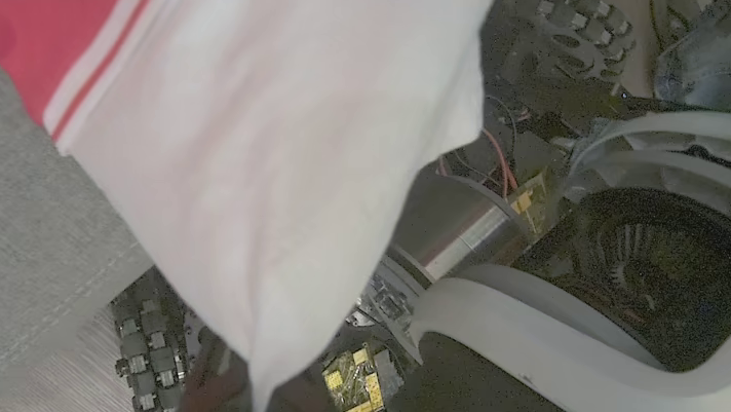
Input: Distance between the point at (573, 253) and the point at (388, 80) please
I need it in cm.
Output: 25.5 cm
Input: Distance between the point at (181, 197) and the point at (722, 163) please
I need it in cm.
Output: 29.2 cm
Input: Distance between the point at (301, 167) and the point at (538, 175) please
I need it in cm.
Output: 57.0 cm
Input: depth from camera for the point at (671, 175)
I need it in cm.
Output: 31.2 cm
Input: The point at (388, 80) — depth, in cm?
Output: 12.2 cm
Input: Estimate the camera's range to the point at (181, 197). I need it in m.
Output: 0.115 m
